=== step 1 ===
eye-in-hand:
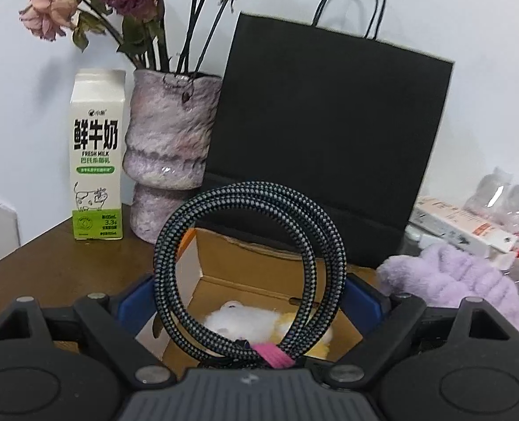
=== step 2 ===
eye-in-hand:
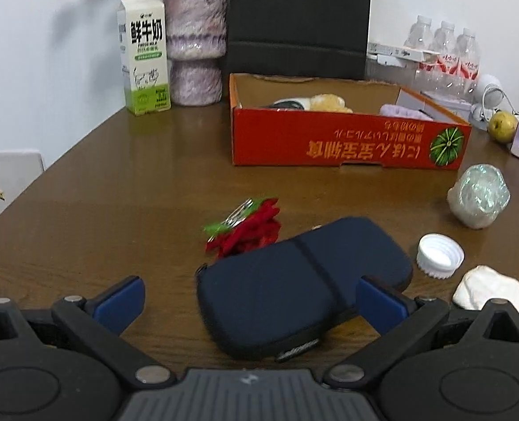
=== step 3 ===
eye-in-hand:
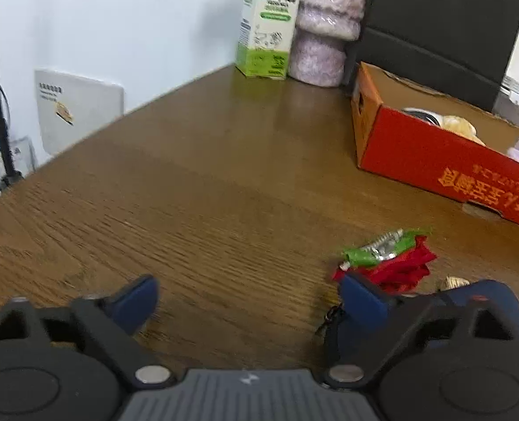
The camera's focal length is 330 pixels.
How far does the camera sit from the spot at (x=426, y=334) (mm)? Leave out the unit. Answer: 86
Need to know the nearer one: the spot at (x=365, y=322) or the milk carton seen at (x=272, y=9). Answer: spot at (x=365, y=322)
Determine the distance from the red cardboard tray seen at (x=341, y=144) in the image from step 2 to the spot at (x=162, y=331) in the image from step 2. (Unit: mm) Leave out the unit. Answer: 291
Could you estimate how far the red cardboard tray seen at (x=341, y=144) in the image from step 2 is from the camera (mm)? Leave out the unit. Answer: 381
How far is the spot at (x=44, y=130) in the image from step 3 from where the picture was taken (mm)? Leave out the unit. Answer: 1006
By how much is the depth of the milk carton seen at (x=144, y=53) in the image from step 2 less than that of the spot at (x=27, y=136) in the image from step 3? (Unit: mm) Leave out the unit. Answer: 560
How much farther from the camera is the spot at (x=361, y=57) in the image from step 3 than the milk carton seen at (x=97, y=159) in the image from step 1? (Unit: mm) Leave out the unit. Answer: 95
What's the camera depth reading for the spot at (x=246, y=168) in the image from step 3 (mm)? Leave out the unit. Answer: 288
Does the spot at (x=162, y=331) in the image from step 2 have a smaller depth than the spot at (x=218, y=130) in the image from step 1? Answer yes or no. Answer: yes
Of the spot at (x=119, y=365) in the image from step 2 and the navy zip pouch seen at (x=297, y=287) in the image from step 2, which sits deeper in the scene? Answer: navy zip pouch seen at (x=297, y=287) in the image from step 2
